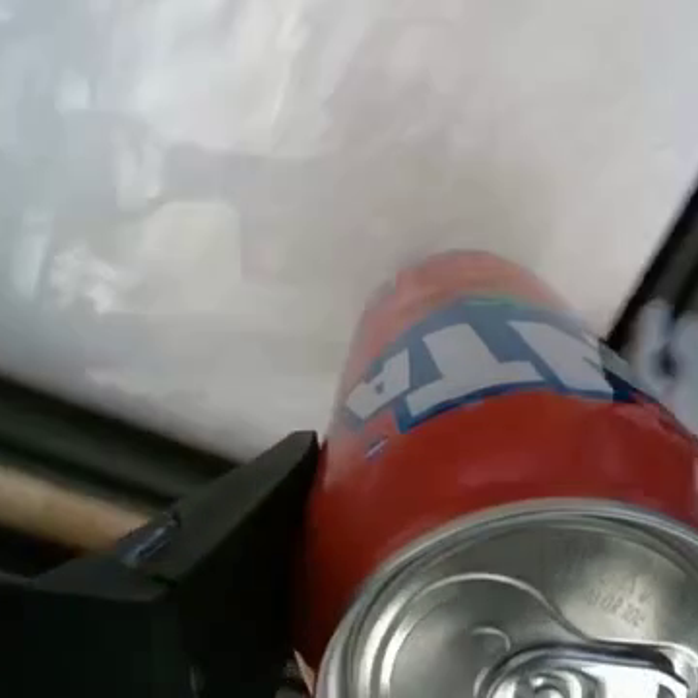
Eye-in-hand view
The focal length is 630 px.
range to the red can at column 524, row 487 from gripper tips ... 42 mm
